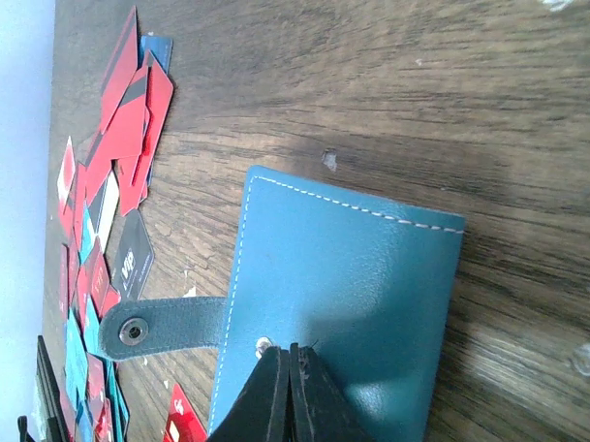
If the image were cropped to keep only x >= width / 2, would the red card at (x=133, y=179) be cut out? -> Yes
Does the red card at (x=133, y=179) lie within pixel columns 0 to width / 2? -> Yes
